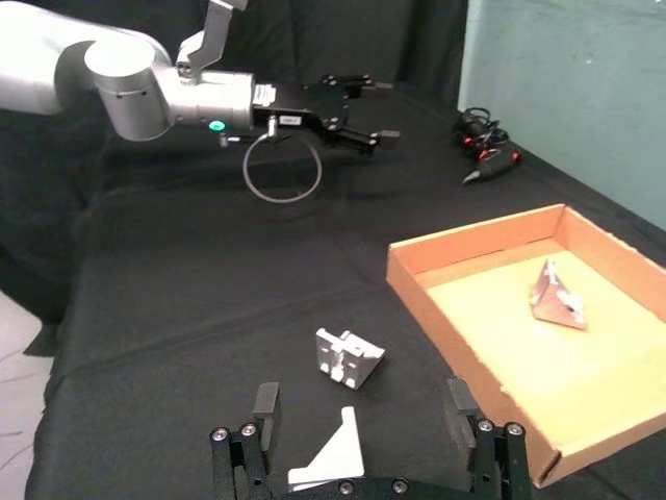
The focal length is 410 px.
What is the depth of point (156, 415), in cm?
27.2
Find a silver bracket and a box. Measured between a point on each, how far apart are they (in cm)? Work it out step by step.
Silver bracket: at (346, 356), depth ≈ 27.2 cm
Box: at (586, 391), depth ≈ 28.9 cm
Offset in the image plane ≈ 17.4 cm
Depth offset = 28.9 − 27.2 = 1.7 cm
Straight-line distance = √(offset in the image plane² + depth offset²) = √(17.4² + 1.7²) = 17.5 cm
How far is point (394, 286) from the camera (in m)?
0.366
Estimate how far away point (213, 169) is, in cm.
54.1
